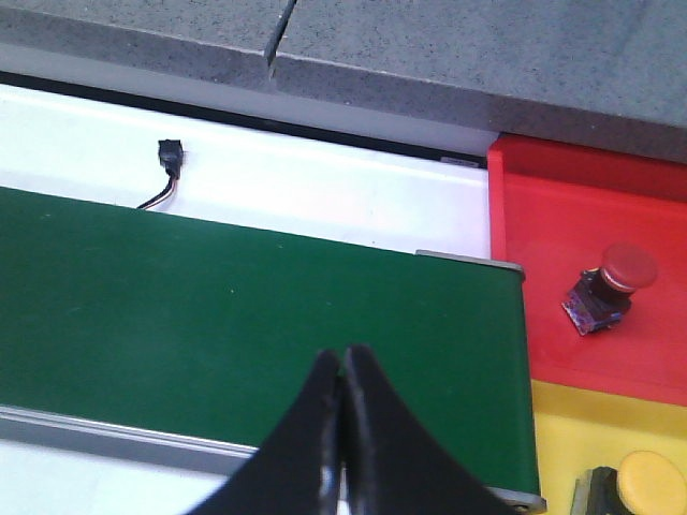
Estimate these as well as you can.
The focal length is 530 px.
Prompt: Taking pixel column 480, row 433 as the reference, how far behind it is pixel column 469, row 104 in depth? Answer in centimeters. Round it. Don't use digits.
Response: Sixteen centimetres

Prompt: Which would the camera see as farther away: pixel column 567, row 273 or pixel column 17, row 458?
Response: Pixel column 567, row 273

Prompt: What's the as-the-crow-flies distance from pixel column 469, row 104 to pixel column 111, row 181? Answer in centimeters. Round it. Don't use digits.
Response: Thirty-three centimetres

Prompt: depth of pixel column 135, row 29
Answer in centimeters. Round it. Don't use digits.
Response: Forty-six centimetres

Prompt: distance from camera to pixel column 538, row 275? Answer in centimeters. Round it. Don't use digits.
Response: Forty-six centimetres

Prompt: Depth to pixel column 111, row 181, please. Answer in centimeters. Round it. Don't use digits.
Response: Forty-eight centimetres

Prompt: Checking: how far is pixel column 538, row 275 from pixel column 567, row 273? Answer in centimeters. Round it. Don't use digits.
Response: Three centimetres

